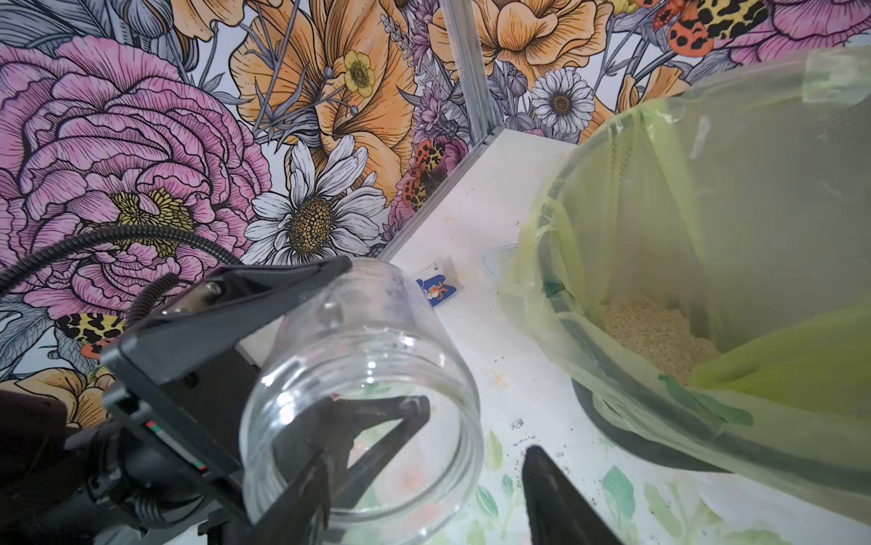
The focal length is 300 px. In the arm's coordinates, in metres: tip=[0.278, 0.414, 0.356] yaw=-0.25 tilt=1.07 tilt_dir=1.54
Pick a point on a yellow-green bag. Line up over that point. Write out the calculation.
Yellow-green bag: at (706, 209)
Going straight down, the gripper lands at: (461, 466)
Gap right in the picture ≈ 0.181 m
Gap up in the picture ≈ 0.172 m
Picture right, in the arm's axes = (cos(yaw), sin(yaw)) = (cos(-0.25), sin(-0.25)) = (0.969, -0.247)
Picture up, in the arm's axes = (-sin(yaw), cos(yaw)) = (0.247, 0.969)
Move = gap right · picture right + gap up · picture up = 0.181 · (0.969, -0.247) + 0.172 · (0.247, 0.969) = (0.218, 0.122) m
Goal = tip + move = (0.278, 0.414) + (0.218, 0.122) = (0.496, 0.536) m
Distance to move = √(0.218² + 0.122²) = 0.250 m
Lined up before the move (within 0.02 m)? 0.250 ≥ 0.02, so no
